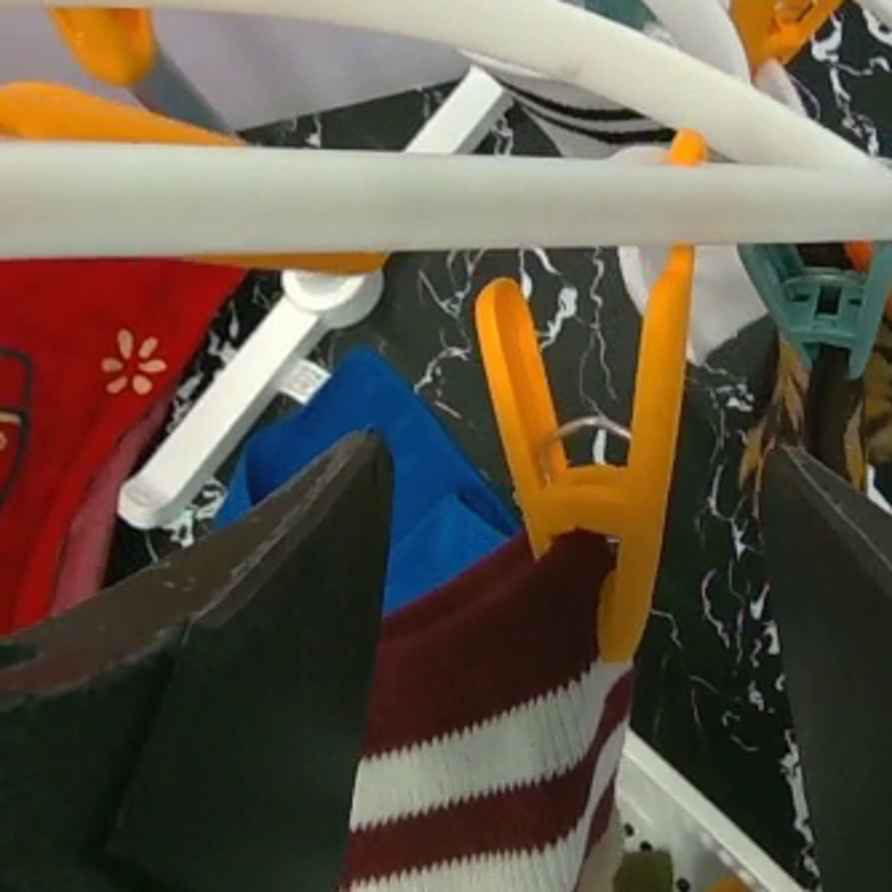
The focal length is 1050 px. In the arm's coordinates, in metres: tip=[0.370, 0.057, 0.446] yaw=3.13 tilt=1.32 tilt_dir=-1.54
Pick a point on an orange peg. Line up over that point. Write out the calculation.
Orange peg: pixel (596, 503)
Spot straight below the gripper: (580, 493)
Gap right in the image: about 0.003 m
Gap up in the image: about -0.001 m
Image right, in the arm's axes = (cos(yaw), sin(yaw)) = (cos(3.13), sin(3.13)) = (-1.000, 0.012)
Image up, in the arm's axes = (-sin(yaw), cos(yaw)) = (-0.012, -1.000)
Move = gap right * image right + gap up * image up = 0.003 * (-1.000, 0.012) + (-0.001) * (-0.012, -1.000) = (-0.003, 0.001) m
New position = tip + move = (0.370, 0.057) + (-0.003, 0.001) = (0.367, 0.058) m
Length of the move = sqrt((-0.003)^2 + 0.001^2) = 0.003 m
Lined up before the move (within 0.02 m)? 0.003 < 0.02, so yes
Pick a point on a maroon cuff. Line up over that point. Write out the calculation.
Maroon cuff: pixel (490, 749)
Spot straight below the gripper: (580, 493)
Gap right in the image: about -0.016 m
Gap up in the image: about -0.036 m
Image right, in the arm's axes = (cos(yaw), sin(yaw)) = (cos(3.13), sin(3.13)) = (-1.000, 0.012)
Image up, in the arm's axes = (-sin(yaw), cos(yaw)) = (-0.012, -1.000)
Move = gap right * image right + gap up * image up = -0.016 * (-1.000, 0.012) + (-0.036) * (-0.012, -1.000) = (0.016, 0.036) m
New position = tip + move = (0.370, 0.057) + (0.016, 0.036) = (0.386, 0.093) m
Length of the move = sqrt(0.016^2 + 0.036^2) = 0.039 m
Lined up before the move (within 0.02 m)? 0.039 >= 0.02, so no
